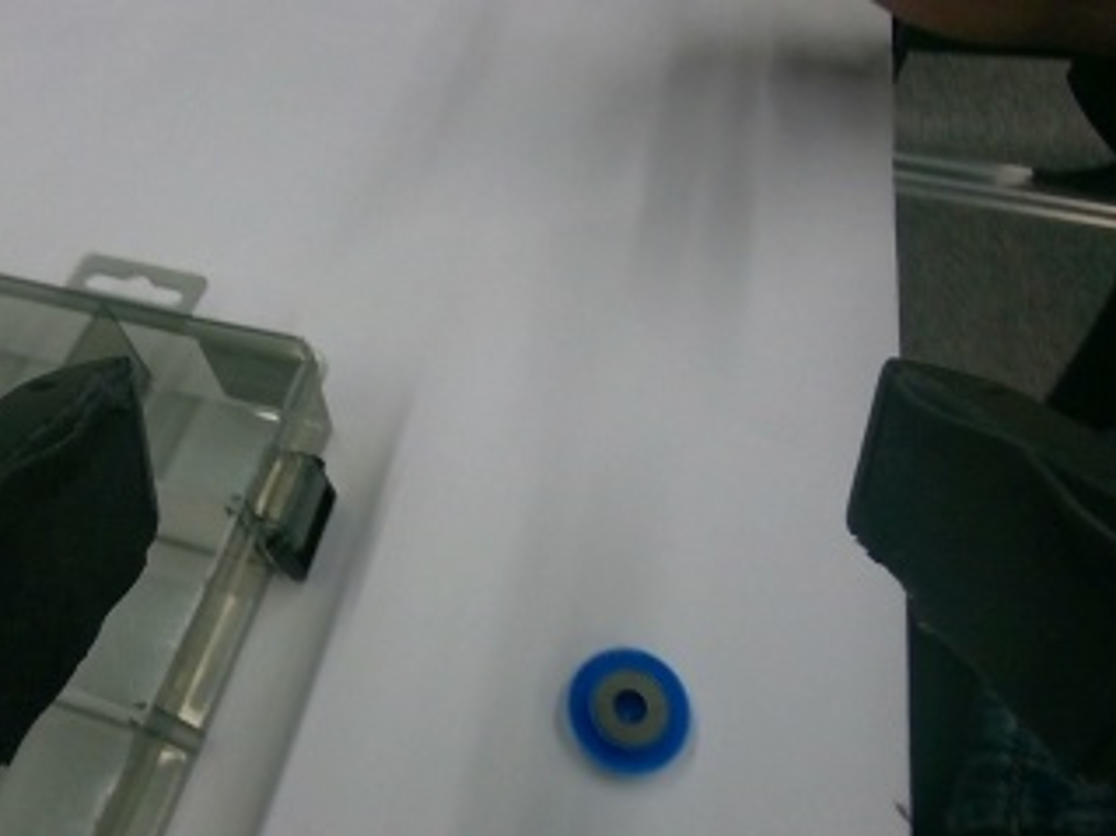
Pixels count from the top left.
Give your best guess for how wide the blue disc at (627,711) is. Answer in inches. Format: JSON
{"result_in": 1.1}
